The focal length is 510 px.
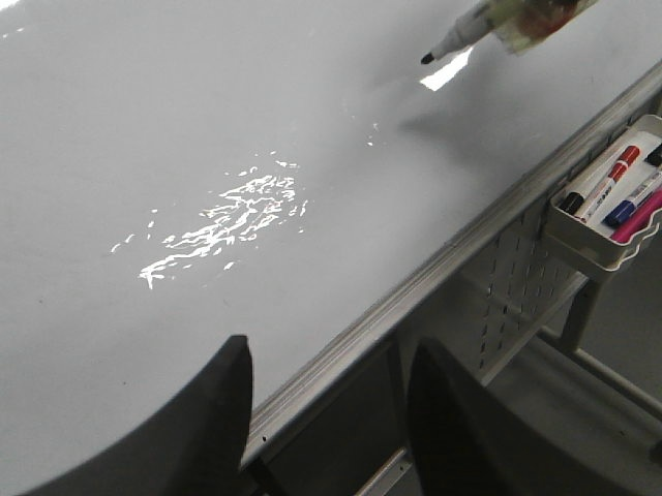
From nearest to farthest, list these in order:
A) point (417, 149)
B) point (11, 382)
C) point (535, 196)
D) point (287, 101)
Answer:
point (11, 382) < point (287, 101) < point (417, 149) < point (535, 196)

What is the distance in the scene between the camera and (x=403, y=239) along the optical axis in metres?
0.305

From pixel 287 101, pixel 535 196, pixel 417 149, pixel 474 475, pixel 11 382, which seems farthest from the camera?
pixel 535 196

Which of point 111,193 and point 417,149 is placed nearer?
point 111,193

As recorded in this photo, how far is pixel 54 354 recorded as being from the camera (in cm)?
23.9

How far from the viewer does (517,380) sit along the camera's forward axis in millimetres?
1175

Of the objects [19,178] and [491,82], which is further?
[491,82]

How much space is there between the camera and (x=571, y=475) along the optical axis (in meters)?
0.066

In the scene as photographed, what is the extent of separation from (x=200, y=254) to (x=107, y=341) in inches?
2.36

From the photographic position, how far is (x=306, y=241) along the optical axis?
0.948 ft

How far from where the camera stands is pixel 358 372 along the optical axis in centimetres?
31.1

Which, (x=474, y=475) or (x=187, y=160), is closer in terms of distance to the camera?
(x=474, y=475)

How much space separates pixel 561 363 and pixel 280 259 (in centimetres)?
110.2

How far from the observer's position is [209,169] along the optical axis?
270mm

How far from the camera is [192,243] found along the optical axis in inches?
10.43

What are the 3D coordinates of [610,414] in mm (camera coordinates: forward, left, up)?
(1097, -594, -399)

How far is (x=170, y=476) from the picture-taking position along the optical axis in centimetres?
6.3

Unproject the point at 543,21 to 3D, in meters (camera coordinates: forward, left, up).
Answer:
(0.240, -0.099, 0.096)

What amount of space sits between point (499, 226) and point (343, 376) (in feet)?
0.455

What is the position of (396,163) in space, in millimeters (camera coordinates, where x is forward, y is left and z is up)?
(304, -39, 38)

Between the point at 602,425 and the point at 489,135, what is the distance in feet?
3.309

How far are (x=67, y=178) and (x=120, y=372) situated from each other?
9.7 centimetres
